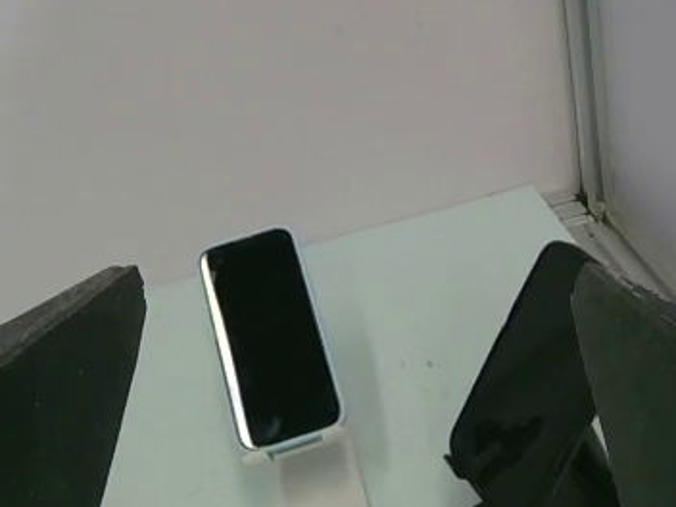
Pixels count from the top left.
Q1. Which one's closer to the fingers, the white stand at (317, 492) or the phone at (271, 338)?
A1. I'd say the phone.

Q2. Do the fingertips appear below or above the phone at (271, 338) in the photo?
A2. In the photo, the fingertips are above the phone at (271, 338).

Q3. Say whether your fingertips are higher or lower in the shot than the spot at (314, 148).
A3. In the shot, the fingertips appear lower than the spot at (314, 148).

